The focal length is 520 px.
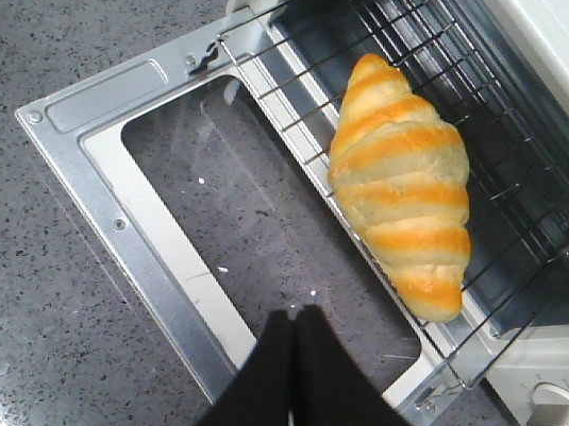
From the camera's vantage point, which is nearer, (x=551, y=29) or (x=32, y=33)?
(x=551, y=29)

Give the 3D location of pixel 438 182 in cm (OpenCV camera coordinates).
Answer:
(7.9, -1.6, 26.3)

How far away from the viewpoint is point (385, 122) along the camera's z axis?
0.270 meters

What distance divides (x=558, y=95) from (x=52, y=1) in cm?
31.0

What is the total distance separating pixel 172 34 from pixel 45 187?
0.458 ft

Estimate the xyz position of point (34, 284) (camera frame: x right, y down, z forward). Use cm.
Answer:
(-13.9, 4.0, 29.8)

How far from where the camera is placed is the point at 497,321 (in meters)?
0.344

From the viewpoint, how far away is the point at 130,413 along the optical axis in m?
0.297

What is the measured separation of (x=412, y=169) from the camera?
0.849 feet

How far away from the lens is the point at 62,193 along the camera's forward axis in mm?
316

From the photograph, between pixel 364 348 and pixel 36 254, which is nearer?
pixel 36 254

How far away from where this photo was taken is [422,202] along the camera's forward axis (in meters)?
0.260

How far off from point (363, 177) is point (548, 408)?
0.181m

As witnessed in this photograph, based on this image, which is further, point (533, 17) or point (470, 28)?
point (470, 28)

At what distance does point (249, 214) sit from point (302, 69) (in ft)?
0.341

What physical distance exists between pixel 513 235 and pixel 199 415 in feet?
0.800

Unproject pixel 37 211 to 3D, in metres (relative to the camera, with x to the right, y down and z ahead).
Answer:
(-0.143, -0.001, 0.309)

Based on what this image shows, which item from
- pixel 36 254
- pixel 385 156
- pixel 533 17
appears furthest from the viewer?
pixel 36 254

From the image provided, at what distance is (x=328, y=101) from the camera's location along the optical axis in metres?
0.348

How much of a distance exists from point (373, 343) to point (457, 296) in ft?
0.325

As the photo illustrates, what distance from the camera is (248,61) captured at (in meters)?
0.340

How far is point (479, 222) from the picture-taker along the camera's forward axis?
36.1cm

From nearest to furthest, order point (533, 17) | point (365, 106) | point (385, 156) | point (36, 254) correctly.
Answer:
point (533, 17) → point (385, 156) → point (365, 106) → point (36, 254)
